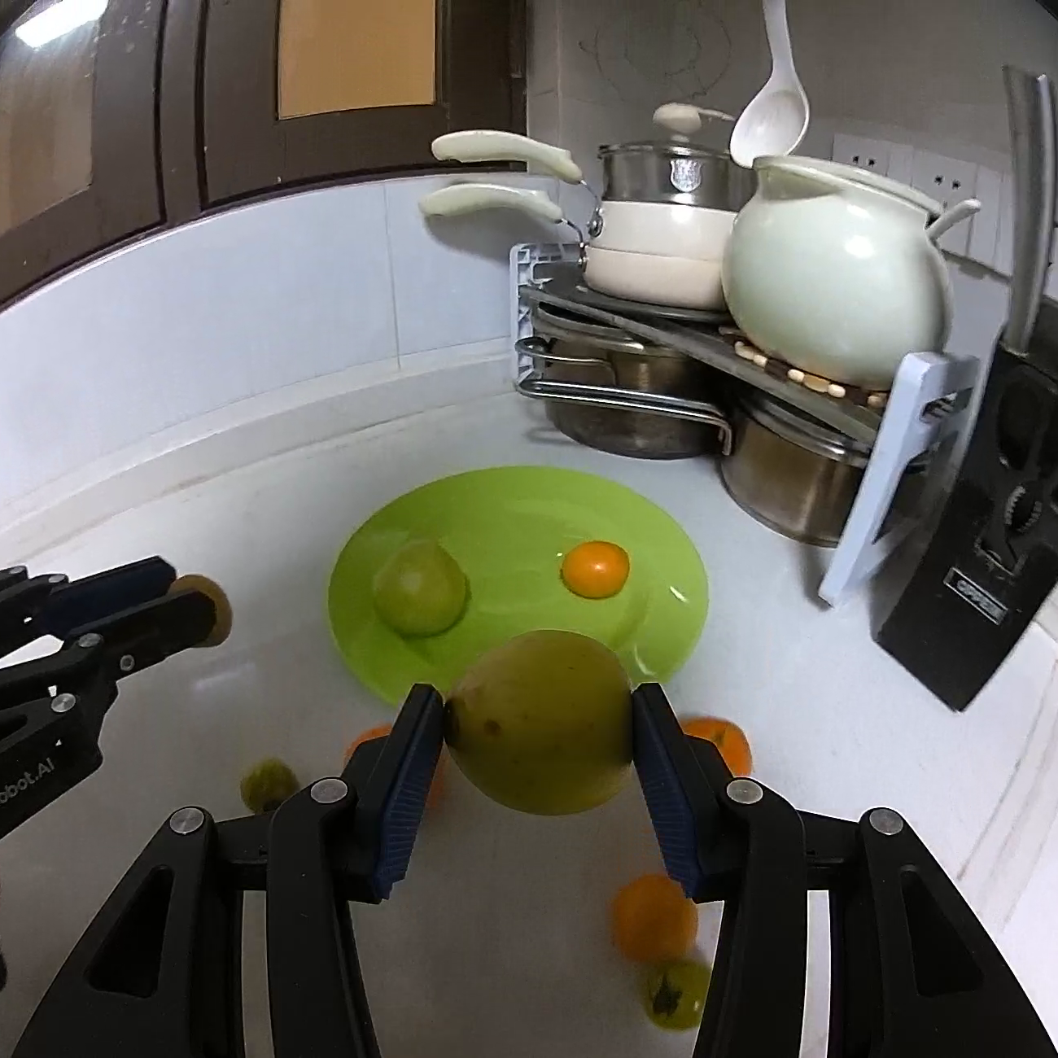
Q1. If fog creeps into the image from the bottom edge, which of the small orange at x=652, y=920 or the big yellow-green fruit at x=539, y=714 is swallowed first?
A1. The small orange

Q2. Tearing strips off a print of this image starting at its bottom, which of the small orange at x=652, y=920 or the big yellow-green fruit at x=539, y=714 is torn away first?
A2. The small orange

